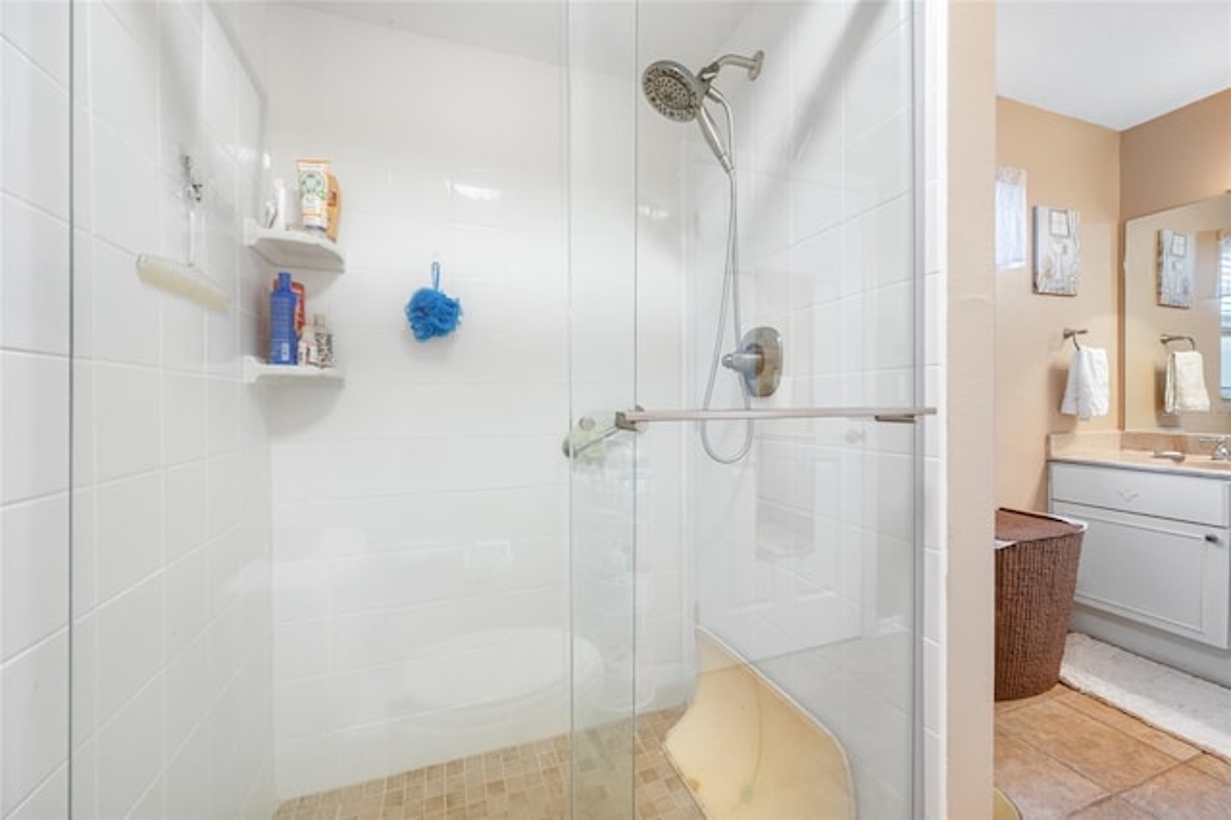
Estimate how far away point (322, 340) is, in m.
1.37
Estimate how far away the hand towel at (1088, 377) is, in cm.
225.4
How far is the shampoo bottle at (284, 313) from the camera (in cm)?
128.7
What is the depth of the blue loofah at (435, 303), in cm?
144.7
